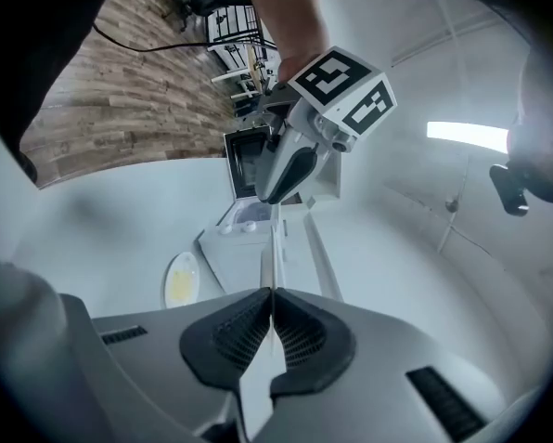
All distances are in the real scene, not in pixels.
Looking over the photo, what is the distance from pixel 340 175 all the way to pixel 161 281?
2959 millimetres

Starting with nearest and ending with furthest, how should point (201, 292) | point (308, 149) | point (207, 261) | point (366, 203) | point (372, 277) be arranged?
point (308, 149), point (201, 292), point (207, 261), point (372, 277), point (366, 203)

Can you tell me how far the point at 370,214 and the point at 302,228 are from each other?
4.531 ft

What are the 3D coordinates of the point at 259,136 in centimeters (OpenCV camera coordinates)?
(-8.8, -43.6, 65.5)

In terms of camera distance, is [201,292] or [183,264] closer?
[183,264]

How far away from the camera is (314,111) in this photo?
0.11 metres

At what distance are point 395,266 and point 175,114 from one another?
9.959 feet

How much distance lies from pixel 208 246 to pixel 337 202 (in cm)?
286.1

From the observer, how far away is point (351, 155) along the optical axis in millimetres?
2345

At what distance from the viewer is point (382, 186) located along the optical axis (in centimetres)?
255.4

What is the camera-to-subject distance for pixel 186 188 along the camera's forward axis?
15.06 inches

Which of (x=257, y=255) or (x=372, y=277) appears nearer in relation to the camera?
(x=257, y=255)

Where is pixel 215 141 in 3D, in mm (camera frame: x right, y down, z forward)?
(-1038, -1370, 2095)

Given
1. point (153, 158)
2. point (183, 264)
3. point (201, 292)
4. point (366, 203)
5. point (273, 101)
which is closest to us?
point (273, 101)

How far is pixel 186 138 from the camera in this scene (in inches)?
53.33

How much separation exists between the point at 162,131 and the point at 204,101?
1.21 metres

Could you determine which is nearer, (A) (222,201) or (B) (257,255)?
(B) (257,255)

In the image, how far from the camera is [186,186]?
379 mm

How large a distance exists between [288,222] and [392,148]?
8.716 ft

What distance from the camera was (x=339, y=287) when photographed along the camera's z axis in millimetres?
1282

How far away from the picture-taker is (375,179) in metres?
2.51

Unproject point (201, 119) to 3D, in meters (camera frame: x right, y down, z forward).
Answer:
(-1.090, -1.500, 1.633)

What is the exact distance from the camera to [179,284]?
296 mm
